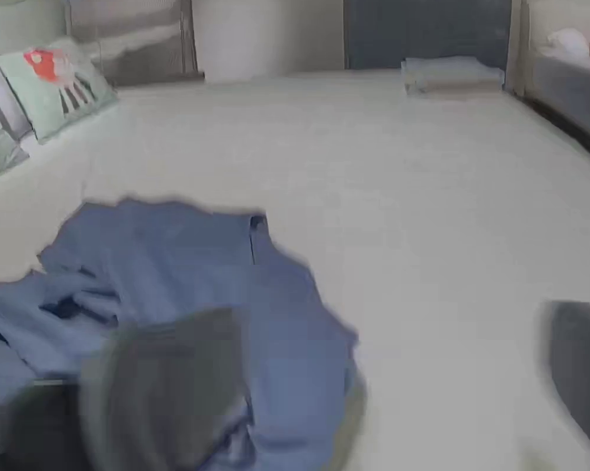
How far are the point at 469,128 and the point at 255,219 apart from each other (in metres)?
0.49

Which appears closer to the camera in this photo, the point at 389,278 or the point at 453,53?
the point at 389,278

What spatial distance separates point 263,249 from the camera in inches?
14.71

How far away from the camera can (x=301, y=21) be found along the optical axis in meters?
2.35

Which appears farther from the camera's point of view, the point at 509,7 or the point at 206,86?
the point at 509,7

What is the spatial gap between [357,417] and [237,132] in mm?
638

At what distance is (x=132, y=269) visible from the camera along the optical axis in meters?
0.38

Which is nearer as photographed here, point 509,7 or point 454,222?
point 454,222

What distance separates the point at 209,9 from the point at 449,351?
3080mm

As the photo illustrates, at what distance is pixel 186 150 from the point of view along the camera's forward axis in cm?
67.5

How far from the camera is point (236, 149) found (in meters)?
0.65

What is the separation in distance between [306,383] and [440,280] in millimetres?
170

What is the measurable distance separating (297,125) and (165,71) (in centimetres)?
212.7

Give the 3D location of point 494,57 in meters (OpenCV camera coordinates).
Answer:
(1.639, -1.486, 2.160)

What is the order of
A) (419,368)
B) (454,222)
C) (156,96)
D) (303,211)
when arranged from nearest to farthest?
(419,368), (454,222), (303,211), (156,96)

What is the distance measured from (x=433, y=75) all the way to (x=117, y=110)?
3.604 ft

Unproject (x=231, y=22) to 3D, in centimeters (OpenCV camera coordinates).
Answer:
(-65.5, -172.8, 246.0)

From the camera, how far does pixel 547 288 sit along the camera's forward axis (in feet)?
0.88

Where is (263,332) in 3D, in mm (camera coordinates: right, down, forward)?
(-29, 81, 282)

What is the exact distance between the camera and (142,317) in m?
0.32

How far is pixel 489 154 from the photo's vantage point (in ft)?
1.65

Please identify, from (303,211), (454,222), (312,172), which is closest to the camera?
(454,222)

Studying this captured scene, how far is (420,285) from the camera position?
1.035 ft
